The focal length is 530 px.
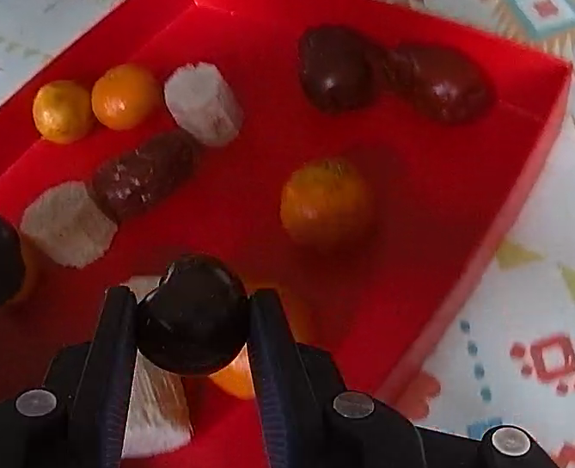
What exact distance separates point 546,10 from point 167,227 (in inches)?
8.75

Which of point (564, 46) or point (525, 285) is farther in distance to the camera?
point (564, 46)

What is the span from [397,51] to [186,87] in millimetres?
92

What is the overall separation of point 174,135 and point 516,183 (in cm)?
13.8

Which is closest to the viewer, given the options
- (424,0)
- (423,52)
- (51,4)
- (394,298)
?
(394,298)

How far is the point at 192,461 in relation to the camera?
160mm

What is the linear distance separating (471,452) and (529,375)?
0.303 feet

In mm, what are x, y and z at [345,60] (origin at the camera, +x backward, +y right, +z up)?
(-211, 26, 71)

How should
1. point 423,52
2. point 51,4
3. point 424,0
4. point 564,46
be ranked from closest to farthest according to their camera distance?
point 423,52 → point 564,46 → point 424,0 → point 51,4

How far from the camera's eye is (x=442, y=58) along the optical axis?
0.20 m

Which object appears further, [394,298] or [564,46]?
[564,46]

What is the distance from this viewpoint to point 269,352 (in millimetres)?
99

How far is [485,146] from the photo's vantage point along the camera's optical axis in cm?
20.2

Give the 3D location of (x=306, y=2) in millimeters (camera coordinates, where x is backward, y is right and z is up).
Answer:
(-242, 12, 112)

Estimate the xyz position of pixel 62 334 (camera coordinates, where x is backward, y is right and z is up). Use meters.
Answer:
(-0.196, -0.088, -0.042)

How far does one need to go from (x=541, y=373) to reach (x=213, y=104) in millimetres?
162

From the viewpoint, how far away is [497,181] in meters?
0.19

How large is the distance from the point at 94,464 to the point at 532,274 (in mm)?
155

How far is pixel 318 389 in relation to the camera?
91mm

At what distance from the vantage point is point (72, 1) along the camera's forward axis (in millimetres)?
363

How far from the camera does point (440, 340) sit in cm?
16.9

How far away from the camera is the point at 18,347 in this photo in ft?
0.64

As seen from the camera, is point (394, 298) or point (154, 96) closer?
point (394, 298)
